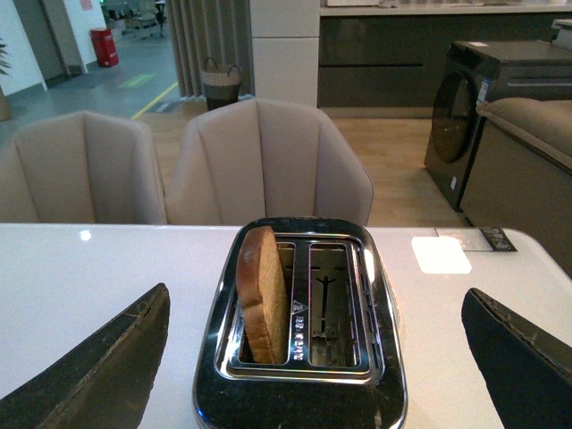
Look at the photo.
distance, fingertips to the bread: 18.5 cm.
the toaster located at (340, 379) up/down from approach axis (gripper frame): 14.5 cm down.
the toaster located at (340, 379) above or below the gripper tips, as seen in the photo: Below.
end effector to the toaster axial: 7.8 cm.
